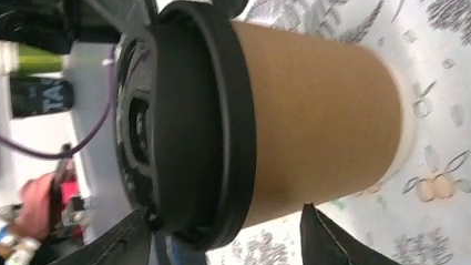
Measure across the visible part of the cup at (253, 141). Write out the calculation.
Physical span ≈ 7.3 cm
Edges: (226, 243), (284, 31)
Span in the image = √((284 - 226)² + (243 - 31)²) = 220 px
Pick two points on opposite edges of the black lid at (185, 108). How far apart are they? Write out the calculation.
Physical span ≈ 7.8 cm
Edges: (185, 1), (185, 243)
Span in the image = 243 - 1 = 242 px
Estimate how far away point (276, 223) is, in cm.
27.0
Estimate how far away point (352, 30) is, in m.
0.20
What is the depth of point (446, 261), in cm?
16.9
